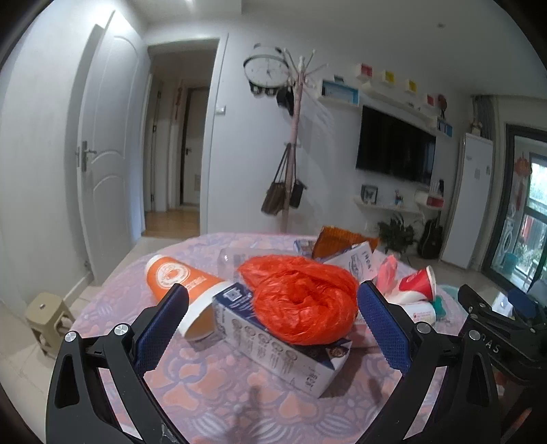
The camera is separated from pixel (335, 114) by 1588 mm.
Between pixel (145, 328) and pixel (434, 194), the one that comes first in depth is pixel (145, 328).
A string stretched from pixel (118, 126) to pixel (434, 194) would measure 3144 mm.
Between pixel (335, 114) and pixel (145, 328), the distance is 1921 mm.
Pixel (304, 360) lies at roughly 138 mm from the camera.
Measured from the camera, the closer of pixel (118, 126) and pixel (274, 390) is pixel (274, 390).
